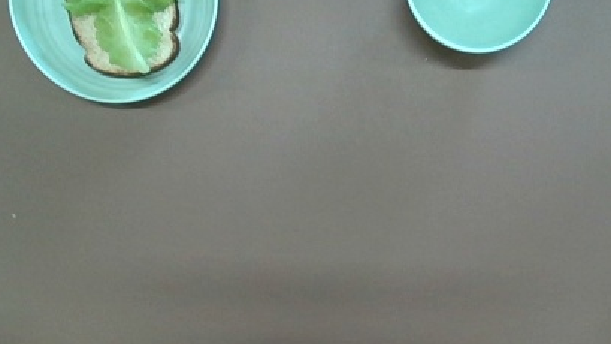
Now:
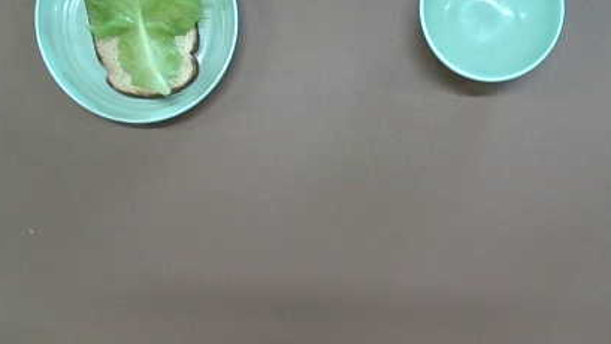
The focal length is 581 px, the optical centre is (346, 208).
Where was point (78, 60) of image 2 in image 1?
[55, 39]
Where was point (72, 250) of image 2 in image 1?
[56, 234]
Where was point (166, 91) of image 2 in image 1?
[146, 70]
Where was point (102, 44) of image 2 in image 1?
[79, 22]
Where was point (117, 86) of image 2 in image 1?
[95, 65]
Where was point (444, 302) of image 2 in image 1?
[435, 280]
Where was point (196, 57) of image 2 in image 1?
[176, 34]
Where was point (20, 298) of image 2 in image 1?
[5, 284]
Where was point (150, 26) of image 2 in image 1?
[127, 2]
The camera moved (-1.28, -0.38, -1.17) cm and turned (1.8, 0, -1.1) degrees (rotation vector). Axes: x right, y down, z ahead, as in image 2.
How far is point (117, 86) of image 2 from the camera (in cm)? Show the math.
Match in image 1: (95, 65)
Lens distortion: small
With the camera's turn undone = (95, 65) rotated by (-1.8, 0, 1.1) degrees = (99, 79)
Disparity in x = 99 − 117 = -18 px
Pixels from centre = 99 − 346 = -247 px
Depth = (focal length × move right − pixels from centre × move ahead) / disparity = (581 × (-1.28) − (-247) × (-1.17)) / (-18) = (-743.68 − 288.99) / (-18) = -1032.67 / (-18) = 57.4 cm
